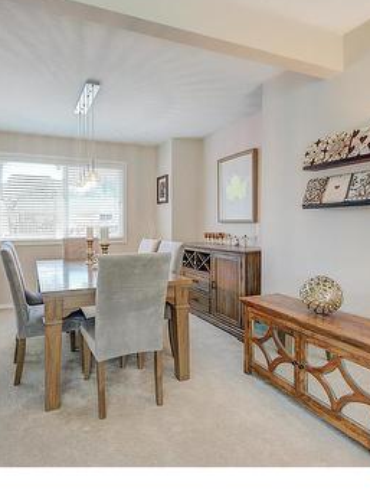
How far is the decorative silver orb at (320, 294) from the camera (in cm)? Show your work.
Edges: (298, 295), (343, 295)
True span ≈ 28.4 cm
Apparent span = 343 - 298 = 45 px
Focal length ≈ 300 px
Distance = focal length * true span / apparent span = 300 * 28.4 / 45 = 189.3 cm
